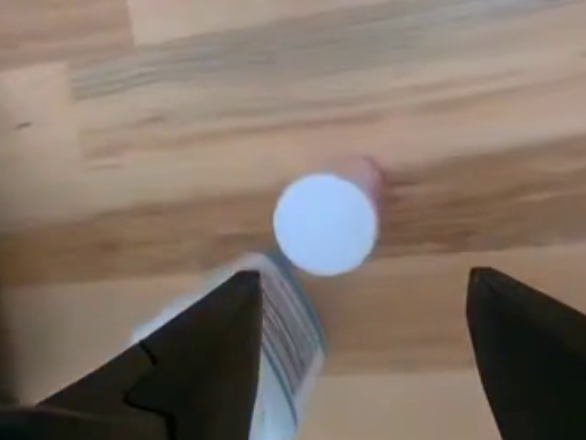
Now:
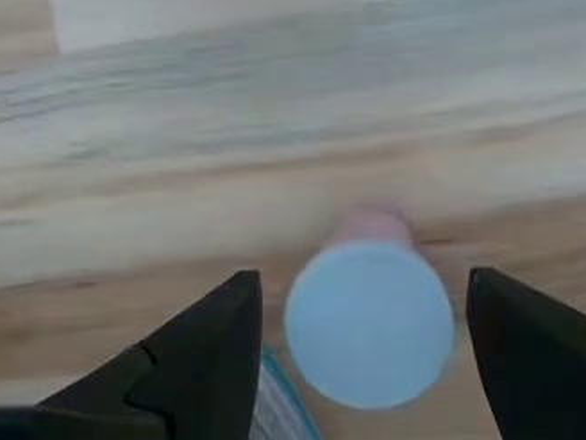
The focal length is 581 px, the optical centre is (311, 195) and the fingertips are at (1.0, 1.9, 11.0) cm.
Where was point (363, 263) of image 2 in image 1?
[320, 187]
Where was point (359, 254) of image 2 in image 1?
[318, 181]
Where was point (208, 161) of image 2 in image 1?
[241, 123]
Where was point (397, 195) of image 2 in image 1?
[374, 148]
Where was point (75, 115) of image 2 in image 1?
[147, 91]
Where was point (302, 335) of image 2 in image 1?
[285, 228]
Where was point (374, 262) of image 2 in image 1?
[327, 185]
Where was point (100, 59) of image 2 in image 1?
[166, 51]
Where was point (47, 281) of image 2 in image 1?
[128, 210]
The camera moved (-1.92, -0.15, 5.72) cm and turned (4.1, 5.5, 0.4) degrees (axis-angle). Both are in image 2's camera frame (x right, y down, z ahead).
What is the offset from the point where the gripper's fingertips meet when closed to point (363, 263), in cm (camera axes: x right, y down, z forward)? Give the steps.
In image 1: (320, 187)
Lens distortion: small
Corrected for the turn = (320, 187) rotated by (-4.1, -5.5, -0.4) degrees = (264, 229)
Parallax in x = 264 − 363 = -99 px
Pixels from centre = 264 − 311 = -47 px
Depth = (focal length × move right − pixels from centre × move ahead) / parallax = (581 × (-1.92) − (-47) × 5.72) / (-99) = (-1115.52 − (-268.84)) / (-99) = -846.68 / (-99) = 8.6 cm
Right of the camera = (x − centre x) × depth / focal length = (363 − 311) × 8.6 / 581 = 0.8 cm
Down from the camera = (y − centre y) × depth / focal length = (263 − 195) × 8.6 / 581 = 1.0 cm
From the fingertips = (right, down, depth) − fingertips = (0.8, 1.0, 8.6) − (1.0, 1.9, 11.0) = (-0.2, -0.9, -2.4) cm
If I closed now, would that point be between the fingertips? maybe
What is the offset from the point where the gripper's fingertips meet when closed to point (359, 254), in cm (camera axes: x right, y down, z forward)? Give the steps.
In image 1: (318, 181)
Lens distortion: small
Corrected for the turn = (318, 181) rotated by (-4.1, -5.5, -0.4) degrees = (262, 223)
Parallax in x = 262 − 359 = -97 px
Pixels from centre = 262 − 311 = -49 px
Depth = (focal length × move right − pixels from centre × move ahead) / parallax = (581 × (-1.92) − (-49) × 5.72) / (-97) = (-1115.52 − (-280.28)) / (-97) = -835.24 / (-97) = 8.6 cm
Right of the camera = (x − centre x) × depth / focal length = (359 − 311) × 8.6 / 581 = 0.7 cm
Down from the camera = (y − centre y) × depth / focal length = (254 − 195) × 8.6 / 581 = 0.9 cm
From the fingertips = (right, down, depth) − fingertips = (0.7, 0.9, 8.6) − (1.0, 1.9, 11.0) = (-0.3, -1.0, -2.4) cm
If I closed now, would that point be between the fingertips? maybe
